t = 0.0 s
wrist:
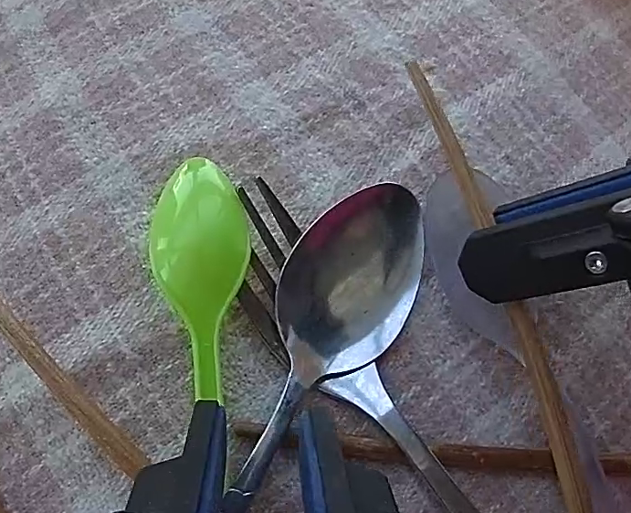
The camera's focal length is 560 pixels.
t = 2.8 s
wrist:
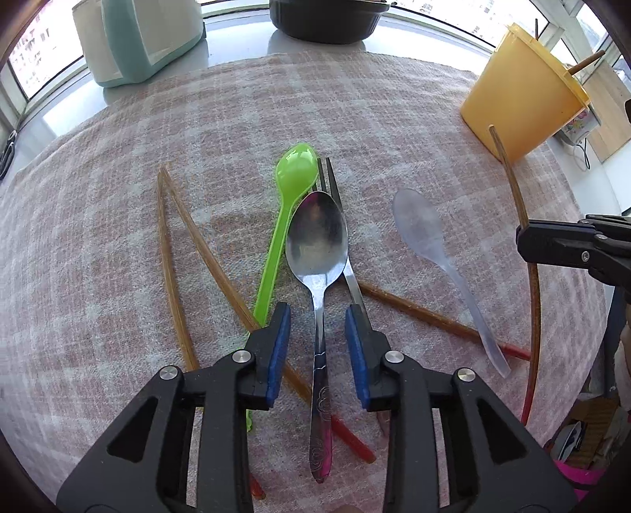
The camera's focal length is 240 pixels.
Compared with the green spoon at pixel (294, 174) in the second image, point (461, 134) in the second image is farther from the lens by 6.9 cm.
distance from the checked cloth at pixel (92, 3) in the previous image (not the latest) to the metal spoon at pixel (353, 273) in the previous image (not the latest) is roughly 13.1 cm
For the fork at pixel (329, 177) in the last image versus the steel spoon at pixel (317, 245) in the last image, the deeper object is the fork.
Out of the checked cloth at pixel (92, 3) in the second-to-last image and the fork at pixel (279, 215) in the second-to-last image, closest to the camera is the fork.
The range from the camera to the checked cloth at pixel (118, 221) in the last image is 12.7 cm.
